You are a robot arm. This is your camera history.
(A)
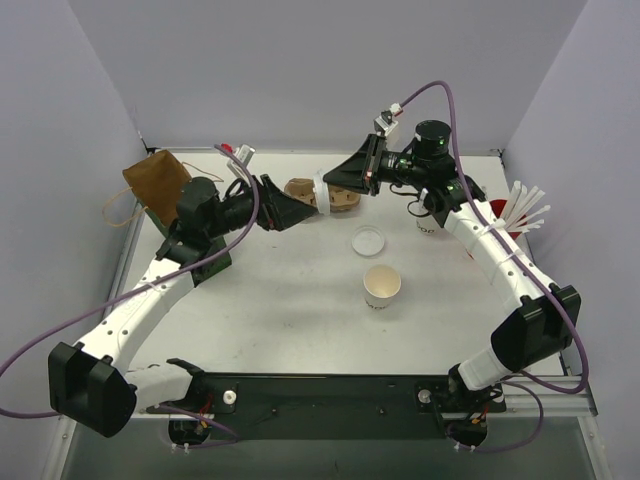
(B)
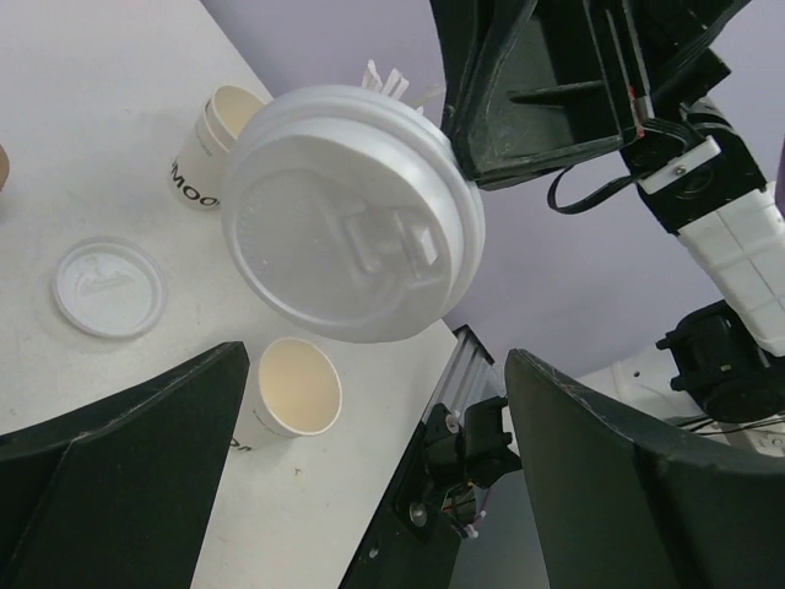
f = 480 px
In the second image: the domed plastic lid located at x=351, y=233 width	3.3 in
